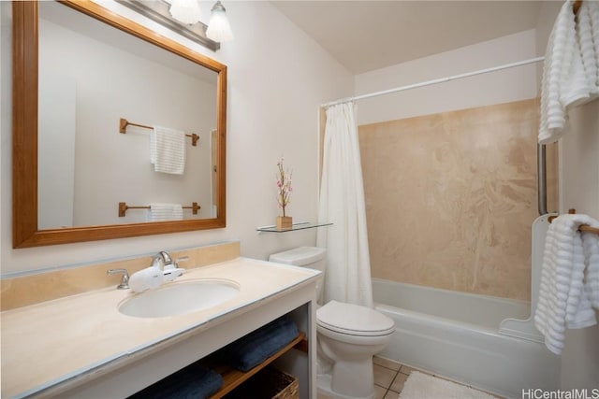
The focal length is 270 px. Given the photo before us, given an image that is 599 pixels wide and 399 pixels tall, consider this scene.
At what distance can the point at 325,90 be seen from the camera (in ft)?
7.98

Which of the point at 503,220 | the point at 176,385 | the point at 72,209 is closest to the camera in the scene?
the point at 176,385

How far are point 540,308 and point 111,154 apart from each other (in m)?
1.82

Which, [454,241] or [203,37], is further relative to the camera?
[454,241]

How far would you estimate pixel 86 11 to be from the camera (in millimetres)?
1014

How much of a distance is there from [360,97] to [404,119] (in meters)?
0.72

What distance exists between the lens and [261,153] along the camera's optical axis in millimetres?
1762

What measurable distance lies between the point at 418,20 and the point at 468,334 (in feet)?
7.33

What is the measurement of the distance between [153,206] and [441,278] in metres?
2.37

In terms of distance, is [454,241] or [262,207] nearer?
[262,207]

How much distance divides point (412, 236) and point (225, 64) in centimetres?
214

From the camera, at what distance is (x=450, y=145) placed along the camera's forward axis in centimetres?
239

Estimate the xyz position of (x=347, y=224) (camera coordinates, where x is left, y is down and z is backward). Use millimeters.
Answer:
(-382, 200, -2117)

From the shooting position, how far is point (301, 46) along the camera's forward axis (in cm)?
214

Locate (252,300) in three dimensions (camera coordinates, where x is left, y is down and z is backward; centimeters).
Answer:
(16, 35, -91)

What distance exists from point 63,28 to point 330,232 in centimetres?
185

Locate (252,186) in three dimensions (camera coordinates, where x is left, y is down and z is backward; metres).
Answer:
(0.30, -0.08, -1.69)

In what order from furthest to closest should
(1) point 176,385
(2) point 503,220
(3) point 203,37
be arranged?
(2) point 503,220 > (3) point 203,37 > (1) point 176,385

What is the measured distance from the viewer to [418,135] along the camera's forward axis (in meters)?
2.53

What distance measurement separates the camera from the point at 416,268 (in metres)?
2.52

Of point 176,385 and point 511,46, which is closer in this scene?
point 176,385

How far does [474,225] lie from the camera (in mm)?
2273

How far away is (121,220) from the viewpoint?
3.64 feet
